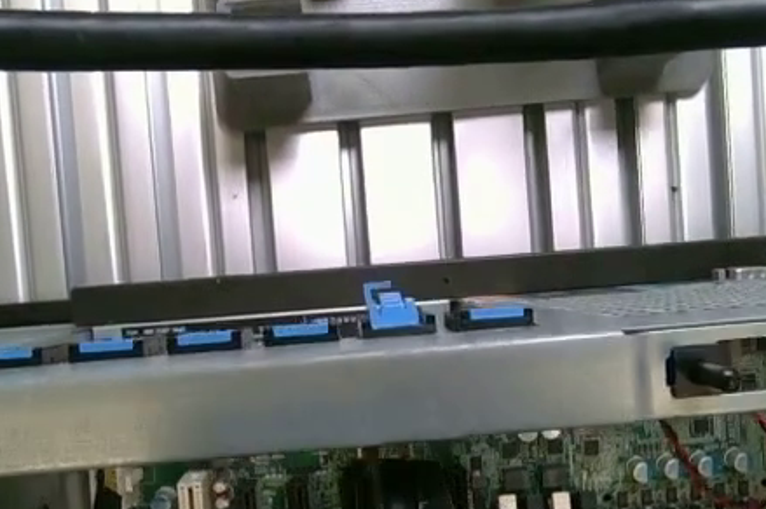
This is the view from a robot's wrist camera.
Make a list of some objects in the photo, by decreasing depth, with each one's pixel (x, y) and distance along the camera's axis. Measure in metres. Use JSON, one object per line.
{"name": "blue plastic clip", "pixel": [388, 307], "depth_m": 0.155}
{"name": "blue plastic clip", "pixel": [314, 328], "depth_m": 0.144}
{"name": "blue plastic clip", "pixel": [496, 312], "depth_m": 0.143}
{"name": "blue plastic clip", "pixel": [114, 346], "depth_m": 0.141}
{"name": "blue plastic clip", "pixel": [203, 337], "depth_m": 0.141}

